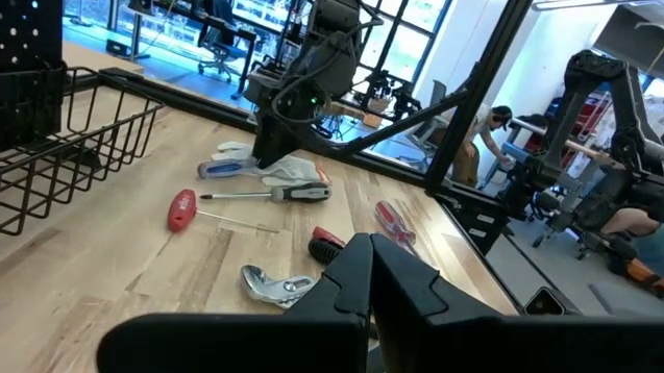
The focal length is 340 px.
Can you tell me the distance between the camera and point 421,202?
0.615 meters

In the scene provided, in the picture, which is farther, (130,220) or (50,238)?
(130,220)

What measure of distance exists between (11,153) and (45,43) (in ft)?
0.405

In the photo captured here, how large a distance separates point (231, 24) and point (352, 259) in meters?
3.798

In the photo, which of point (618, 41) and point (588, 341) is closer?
point (588, 341)

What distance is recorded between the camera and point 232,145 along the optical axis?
50.8 cm

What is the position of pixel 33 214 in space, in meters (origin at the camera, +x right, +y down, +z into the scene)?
(-0.240, 0.022, 0.271)

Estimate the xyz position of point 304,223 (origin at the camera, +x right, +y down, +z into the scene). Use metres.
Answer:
(-0.033, 0.044, 0.405)

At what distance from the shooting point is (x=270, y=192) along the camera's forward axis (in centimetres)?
42.9

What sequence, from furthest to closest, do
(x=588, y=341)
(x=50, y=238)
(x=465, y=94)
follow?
(x=465, y=94), (x=50, y=238), (x=588, y=341)

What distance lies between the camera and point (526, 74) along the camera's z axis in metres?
3.832

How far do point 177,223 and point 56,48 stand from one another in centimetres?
25.8

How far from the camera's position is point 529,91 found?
381.8 centimetres

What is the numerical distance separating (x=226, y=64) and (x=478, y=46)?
2774mm

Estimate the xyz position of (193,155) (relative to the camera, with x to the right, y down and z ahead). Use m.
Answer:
(-0.186, -0.041, 0.452)

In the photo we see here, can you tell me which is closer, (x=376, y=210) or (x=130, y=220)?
(x=130, y=220)

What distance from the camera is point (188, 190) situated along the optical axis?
1.175 feet

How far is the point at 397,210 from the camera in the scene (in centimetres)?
54.3

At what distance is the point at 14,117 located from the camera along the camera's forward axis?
0.347 m

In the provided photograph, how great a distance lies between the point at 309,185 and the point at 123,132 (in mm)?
252

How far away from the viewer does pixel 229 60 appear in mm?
3471

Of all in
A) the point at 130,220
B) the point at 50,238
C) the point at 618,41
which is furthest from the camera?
the point at 618,41

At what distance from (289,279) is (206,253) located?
7.8 centimetres
